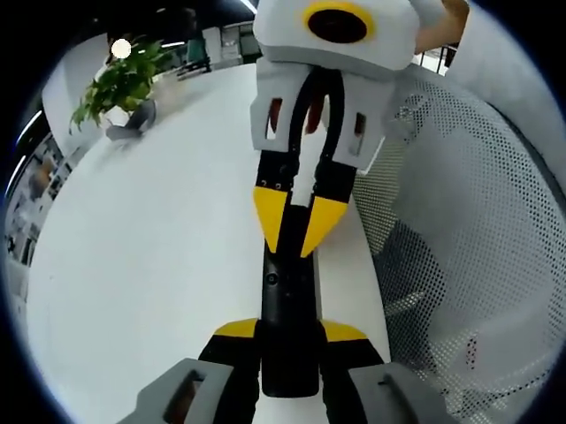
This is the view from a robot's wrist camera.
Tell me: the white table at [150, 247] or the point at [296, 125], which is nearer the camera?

the point at [296, 125]

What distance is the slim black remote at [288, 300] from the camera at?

roughly 11.5 cm

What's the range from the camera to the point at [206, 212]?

roughly 18.3 cm

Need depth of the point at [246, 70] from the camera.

roughly 68.6 cm

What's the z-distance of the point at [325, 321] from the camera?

roughly 9.9 cm

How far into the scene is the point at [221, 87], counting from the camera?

roughly 49.0 cm

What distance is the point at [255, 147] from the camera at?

roughly 10.1 cm

